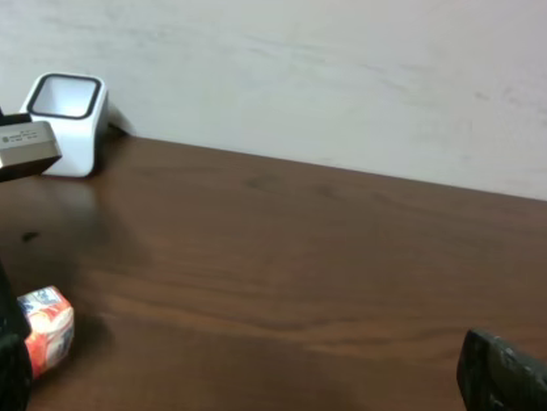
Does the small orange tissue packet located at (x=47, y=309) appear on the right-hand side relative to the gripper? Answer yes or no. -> no
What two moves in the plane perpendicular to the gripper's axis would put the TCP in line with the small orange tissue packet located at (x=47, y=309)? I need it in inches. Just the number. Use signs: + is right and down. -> (-4.2, 2.9)
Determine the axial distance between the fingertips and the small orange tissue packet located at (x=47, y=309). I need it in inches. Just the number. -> 4.7
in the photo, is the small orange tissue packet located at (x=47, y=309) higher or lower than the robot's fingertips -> higher
